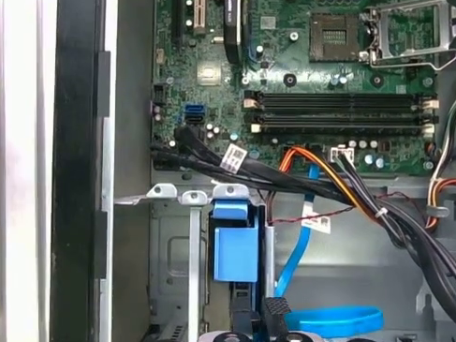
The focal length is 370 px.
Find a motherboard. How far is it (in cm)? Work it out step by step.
Pixel: (310, 47)
Endpoints: (156, 52), (433, 59)
Size in the image = √((433 - 156)² + (59 - 52)²) = 277 px
True size ≈ 23.8 cm
Distance from the camera = focal length · true size / size in the image = 370 · 23.8 / 277 = 31.8 cm
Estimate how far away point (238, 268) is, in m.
0.18
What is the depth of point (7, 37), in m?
0.36
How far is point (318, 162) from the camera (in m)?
0.28
